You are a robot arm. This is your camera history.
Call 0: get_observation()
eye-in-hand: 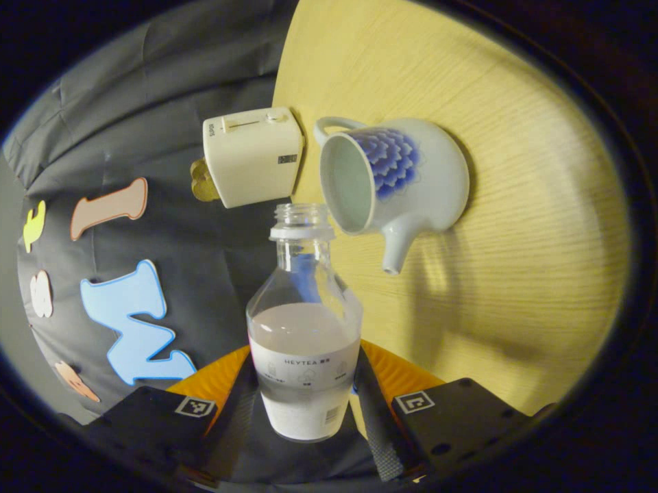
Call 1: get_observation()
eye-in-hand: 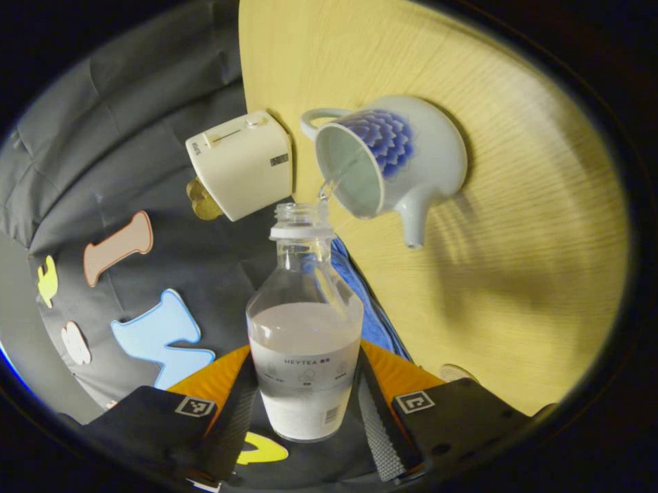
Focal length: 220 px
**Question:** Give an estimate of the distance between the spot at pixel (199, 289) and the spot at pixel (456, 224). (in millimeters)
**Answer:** 526

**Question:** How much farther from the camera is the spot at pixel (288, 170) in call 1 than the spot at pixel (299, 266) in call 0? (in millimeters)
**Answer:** 265

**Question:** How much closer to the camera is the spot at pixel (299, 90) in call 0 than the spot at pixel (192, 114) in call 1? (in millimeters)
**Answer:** 92

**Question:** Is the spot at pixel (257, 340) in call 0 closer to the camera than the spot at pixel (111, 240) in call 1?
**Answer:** yes

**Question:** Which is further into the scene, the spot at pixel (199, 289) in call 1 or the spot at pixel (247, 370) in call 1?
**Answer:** spot at pixel (199, 289) in call 1

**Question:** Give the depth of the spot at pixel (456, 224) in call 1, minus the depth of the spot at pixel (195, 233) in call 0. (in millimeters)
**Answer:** -299

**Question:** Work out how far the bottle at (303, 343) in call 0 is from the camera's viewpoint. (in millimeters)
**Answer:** 90

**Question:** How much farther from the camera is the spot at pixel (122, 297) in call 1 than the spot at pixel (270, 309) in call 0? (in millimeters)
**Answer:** 294

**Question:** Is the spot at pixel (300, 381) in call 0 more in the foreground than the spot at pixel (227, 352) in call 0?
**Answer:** yes

